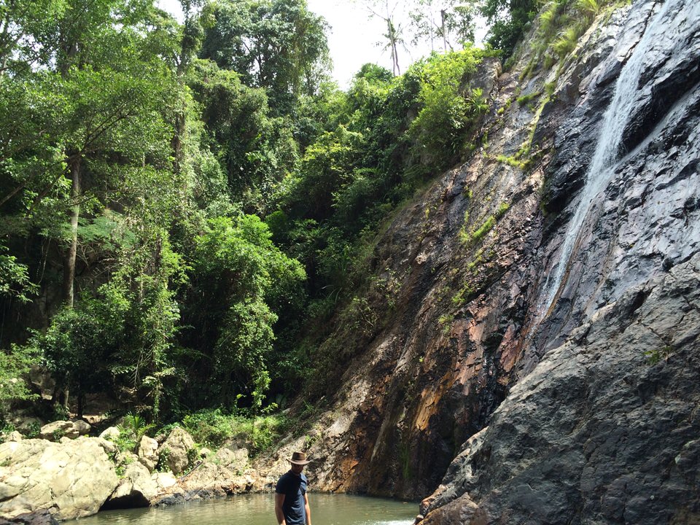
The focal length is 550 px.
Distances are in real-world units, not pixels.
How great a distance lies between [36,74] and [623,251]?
15.8m

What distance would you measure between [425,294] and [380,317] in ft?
5.45

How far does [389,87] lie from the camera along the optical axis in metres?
25.2

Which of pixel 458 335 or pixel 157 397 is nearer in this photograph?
pixel 458 335

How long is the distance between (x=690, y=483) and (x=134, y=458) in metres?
12.9

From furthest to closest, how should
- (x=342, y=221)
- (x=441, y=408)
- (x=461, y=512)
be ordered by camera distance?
(x=342, y=221) → (x=441, y=408) → (x=461, y=512)

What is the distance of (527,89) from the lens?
1680cm

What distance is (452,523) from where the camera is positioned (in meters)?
5.43

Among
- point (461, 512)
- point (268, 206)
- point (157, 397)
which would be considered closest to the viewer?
point (461, 512)

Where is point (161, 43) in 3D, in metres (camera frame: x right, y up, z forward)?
(-6.76, 7.85, 19.64)

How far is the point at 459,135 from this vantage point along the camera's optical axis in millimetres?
17625

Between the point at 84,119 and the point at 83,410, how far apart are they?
8.87 m

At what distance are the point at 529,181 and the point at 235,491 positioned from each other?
10086 mm

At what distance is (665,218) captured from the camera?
7281mm

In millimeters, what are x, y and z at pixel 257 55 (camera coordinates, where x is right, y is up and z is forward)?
(-5323, 11837, 31375)

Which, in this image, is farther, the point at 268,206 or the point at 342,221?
the point at 268,206

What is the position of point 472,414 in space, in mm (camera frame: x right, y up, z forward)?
(2153, -2664, 9602)

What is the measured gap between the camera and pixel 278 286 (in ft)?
64.2

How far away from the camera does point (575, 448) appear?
4.75 meters

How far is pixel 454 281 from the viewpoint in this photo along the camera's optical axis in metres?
12.8

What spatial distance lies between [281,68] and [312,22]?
3.30m

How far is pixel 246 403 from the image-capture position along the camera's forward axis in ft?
57.7

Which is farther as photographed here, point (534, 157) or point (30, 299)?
point (30, 299)
